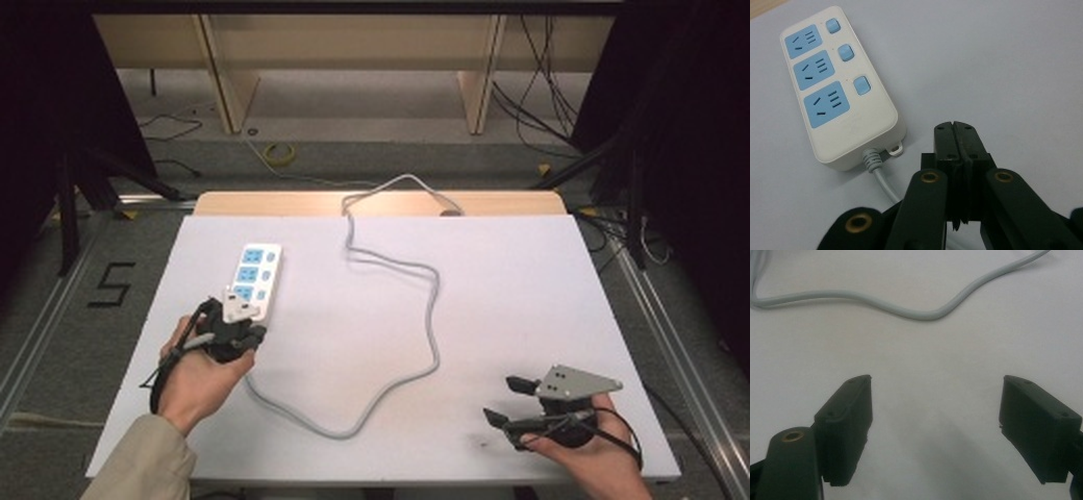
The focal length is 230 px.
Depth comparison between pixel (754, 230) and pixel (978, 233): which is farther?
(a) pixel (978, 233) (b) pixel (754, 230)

b

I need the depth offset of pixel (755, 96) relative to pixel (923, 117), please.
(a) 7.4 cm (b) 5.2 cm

b

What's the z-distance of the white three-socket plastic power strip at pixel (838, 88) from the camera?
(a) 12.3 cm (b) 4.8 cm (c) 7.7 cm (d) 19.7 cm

d

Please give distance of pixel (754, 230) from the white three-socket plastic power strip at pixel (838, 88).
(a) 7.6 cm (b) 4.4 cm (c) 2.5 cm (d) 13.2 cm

d

